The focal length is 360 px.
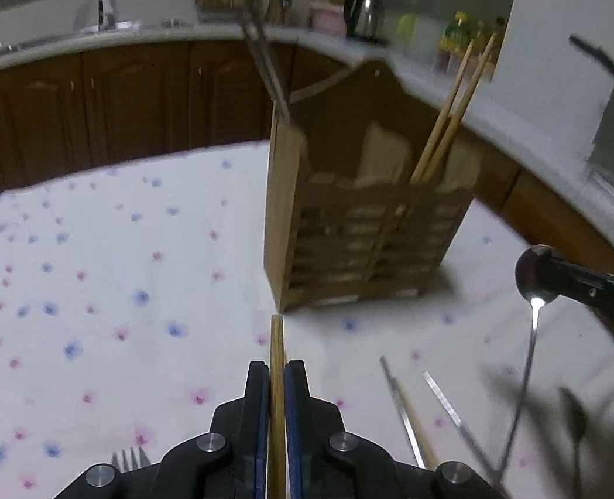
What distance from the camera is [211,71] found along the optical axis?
109.2cm

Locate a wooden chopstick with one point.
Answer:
(277,342)

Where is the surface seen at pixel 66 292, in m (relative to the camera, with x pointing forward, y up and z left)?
(0.284, -0.036, 0.215)

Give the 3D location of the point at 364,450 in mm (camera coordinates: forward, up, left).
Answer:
(74, -44, -14)

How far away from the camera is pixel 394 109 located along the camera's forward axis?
11.73 inches

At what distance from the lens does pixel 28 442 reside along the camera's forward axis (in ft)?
0.58

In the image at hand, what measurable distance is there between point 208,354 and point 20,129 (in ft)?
3.63

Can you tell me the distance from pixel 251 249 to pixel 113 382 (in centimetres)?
18.7

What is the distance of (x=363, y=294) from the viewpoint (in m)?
0.34

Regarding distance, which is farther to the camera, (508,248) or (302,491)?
(508,248)

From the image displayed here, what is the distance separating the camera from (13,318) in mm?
248

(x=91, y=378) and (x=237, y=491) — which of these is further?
(x=91, y=378)

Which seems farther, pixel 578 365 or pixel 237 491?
pixel 578 365

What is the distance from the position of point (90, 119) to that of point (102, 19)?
53.6 cm

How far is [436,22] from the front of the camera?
1361mm

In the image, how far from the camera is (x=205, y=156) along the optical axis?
1.642ft

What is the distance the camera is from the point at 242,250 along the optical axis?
1.202 ft
